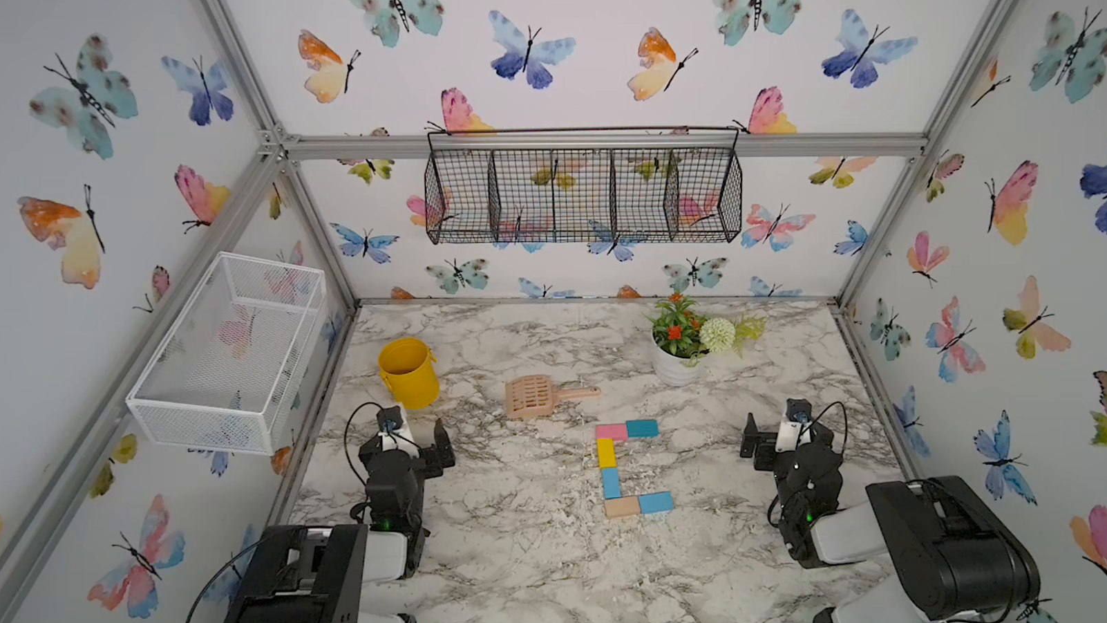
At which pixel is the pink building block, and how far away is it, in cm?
(616, 432), 100.6 cm
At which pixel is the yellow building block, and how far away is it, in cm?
(606, 455), 97.2 cm
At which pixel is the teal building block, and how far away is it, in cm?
(636, 428), 101.0 cm
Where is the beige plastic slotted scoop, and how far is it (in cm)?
(528, 397), 105.0 cm
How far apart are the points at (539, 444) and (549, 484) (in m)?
0.083
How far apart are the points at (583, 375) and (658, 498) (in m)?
0.304
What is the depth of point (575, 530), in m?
0.890
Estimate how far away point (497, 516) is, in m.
0.907
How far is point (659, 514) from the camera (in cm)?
90.7
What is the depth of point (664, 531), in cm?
89.1
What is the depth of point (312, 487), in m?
0.941
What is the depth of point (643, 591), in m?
0.830
